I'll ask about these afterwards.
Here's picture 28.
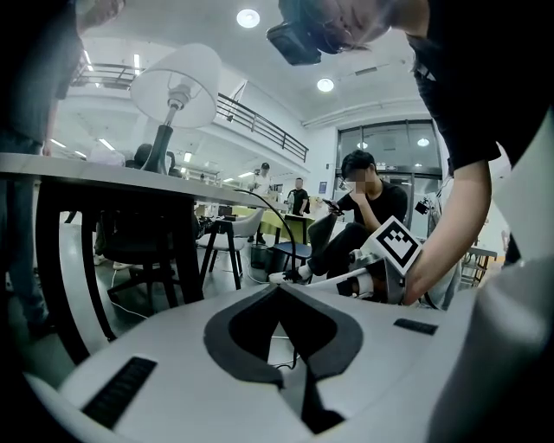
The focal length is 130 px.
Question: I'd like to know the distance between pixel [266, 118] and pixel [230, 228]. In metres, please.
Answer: 4.27

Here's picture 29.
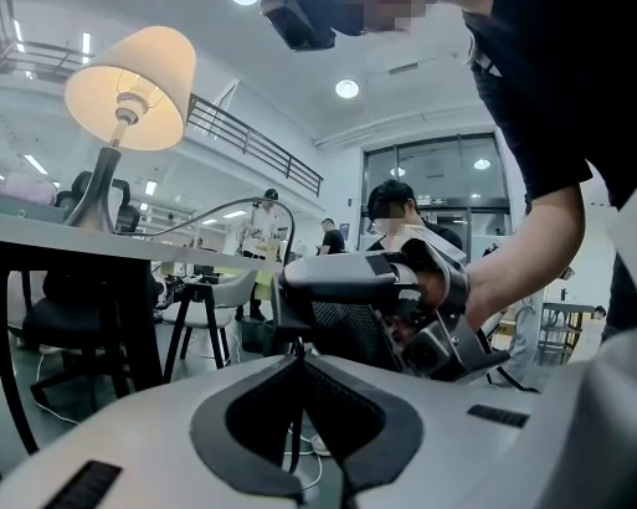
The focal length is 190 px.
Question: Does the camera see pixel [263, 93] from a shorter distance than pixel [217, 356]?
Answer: no

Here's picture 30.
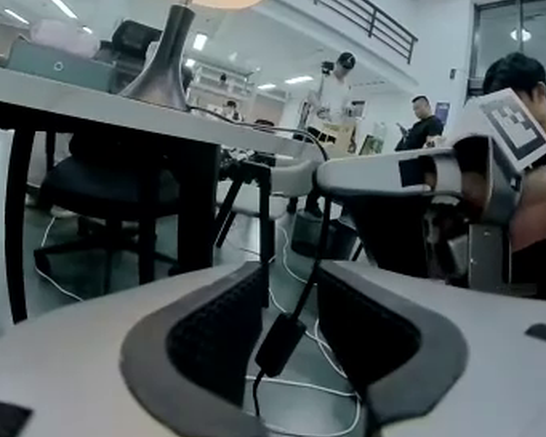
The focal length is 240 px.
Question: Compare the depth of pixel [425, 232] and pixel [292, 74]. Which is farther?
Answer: pixel [292, 74]

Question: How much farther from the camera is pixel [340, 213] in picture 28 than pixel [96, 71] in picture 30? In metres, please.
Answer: 0.38

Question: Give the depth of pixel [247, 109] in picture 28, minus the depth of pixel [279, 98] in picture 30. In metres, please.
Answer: -1.36

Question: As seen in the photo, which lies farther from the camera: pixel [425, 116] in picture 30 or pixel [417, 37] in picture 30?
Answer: pixel [417, 37] in picture 30

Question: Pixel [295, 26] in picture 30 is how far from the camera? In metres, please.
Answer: 2.66

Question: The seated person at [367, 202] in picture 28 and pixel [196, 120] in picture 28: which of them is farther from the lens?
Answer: seated person at [367, 202] in picture 28

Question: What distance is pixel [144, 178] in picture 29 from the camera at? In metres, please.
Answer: 2.86

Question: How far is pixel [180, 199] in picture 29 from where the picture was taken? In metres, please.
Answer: 2.52

